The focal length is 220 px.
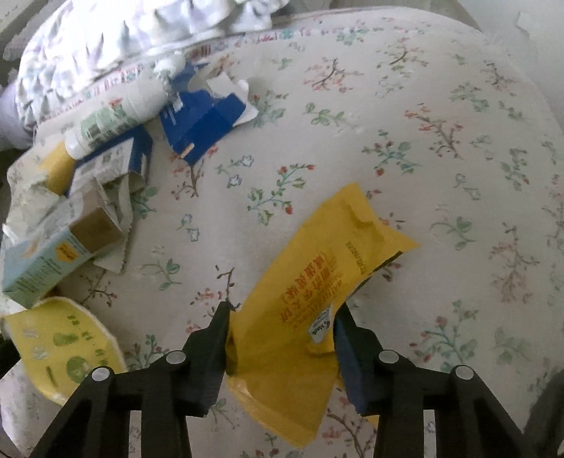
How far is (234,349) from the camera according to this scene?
0.291 feet

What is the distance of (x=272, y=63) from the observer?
22.3 cm

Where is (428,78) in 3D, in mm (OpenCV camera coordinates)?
(155, -170, 190)

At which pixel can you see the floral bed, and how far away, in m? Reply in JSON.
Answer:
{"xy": [441, 148], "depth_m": 0.163}

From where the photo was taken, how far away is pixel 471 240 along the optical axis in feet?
0.451

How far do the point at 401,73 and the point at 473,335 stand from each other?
250mm

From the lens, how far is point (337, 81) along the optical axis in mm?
201

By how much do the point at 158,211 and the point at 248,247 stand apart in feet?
0.294

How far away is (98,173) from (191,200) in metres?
0.106

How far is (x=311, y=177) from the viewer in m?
0.173

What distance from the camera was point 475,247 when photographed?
0.445 ft

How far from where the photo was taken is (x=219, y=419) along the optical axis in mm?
130

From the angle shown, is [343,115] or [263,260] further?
[343,115]

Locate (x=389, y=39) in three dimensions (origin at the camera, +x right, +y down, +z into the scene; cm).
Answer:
(13.5, -25.0, 21.6)

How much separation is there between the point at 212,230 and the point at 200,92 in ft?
0.429

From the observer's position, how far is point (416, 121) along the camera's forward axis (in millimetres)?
175

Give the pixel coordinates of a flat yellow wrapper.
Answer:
(314, 282)

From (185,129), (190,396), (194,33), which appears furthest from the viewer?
(194,33)

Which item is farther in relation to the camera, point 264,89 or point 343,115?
point 264,89
